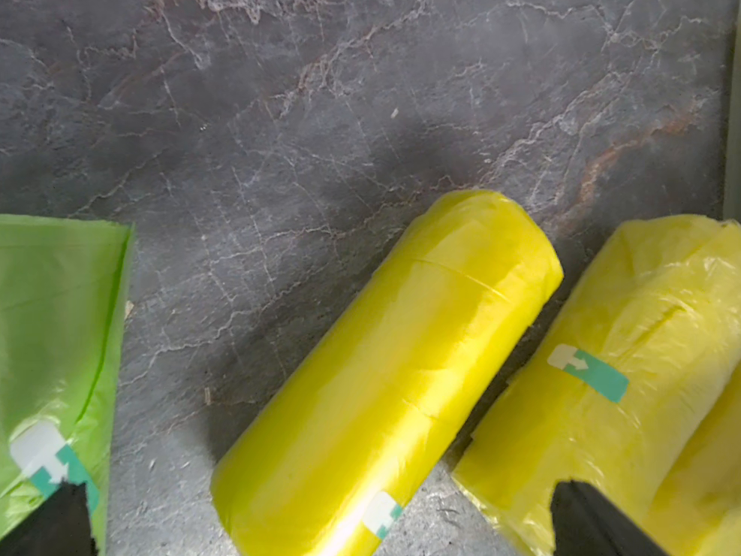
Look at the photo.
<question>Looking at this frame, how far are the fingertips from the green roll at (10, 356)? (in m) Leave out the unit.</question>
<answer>0.079</answer>
